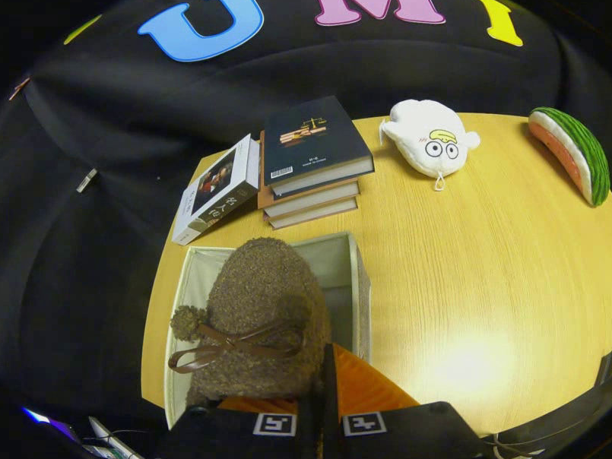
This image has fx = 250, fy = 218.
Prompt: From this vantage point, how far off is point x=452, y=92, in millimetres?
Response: 547mm

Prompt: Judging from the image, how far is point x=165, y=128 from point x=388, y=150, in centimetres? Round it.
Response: 67cm

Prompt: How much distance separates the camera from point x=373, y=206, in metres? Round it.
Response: 0.44m

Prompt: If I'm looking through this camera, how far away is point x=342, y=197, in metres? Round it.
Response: 0.41m

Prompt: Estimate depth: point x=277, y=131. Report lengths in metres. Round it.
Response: 0.46m

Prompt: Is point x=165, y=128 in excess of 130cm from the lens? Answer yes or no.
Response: no

